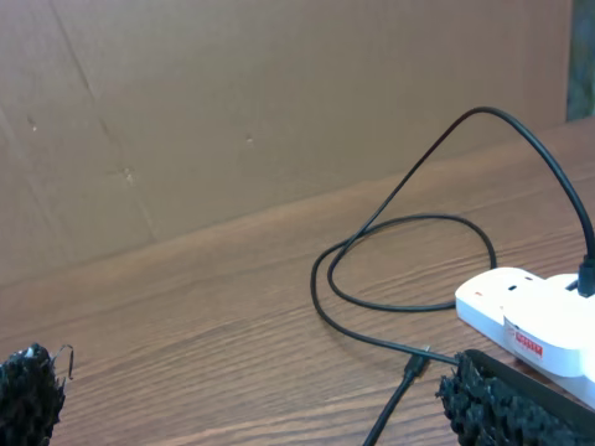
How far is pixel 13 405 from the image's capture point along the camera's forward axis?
0.07 metres

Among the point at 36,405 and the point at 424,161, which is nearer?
the point at 36,405

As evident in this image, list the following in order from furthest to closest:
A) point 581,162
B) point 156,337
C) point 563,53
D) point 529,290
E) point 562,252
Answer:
point 563,53 → point 581,162 → point 156,337 → point 562,252 → point 529,290

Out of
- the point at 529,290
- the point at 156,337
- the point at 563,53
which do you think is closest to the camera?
the point at 529,290

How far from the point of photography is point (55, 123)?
54.5 centimetres

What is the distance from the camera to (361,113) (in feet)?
1.98

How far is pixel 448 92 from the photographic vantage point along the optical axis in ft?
2.00

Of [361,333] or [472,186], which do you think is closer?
[361,333]

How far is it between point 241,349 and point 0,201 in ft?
1.57

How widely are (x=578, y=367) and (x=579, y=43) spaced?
550 millimetres

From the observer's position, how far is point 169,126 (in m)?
0.57

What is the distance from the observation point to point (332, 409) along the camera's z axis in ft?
0.97

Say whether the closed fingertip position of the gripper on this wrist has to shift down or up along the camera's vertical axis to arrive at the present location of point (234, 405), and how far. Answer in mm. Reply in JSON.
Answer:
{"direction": "down", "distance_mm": 111}

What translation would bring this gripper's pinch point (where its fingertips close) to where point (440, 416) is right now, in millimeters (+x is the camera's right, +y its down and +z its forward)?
(102, 93, 177)

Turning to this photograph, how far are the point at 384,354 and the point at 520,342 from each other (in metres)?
0.10

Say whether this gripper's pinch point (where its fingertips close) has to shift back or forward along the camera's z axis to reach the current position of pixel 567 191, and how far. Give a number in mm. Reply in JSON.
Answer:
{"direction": "forward", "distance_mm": 141}

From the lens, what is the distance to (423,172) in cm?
61.5

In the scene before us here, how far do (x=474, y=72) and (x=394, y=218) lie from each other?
0.27 meters

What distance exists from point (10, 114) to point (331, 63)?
46.0 cm

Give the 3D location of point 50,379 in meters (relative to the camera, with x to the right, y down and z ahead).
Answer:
(-0.055, 0.035, 0.085)

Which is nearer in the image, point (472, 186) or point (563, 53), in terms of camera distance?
point (472, 186)

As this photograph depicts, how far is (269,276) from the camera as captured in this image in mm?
469

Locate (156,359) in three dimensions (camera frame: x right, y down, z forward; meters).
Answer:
(-0.139, 0.136, 0.387)

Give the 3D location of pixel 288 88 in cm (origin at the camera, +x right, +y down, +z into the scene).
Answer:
(-1.4, -19.1, 57.3)

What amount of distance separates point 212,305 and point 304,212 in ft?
0.71

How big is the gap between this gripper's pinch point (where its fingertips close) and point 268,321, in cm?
31.2

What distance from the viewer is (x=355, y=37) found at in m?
0.56
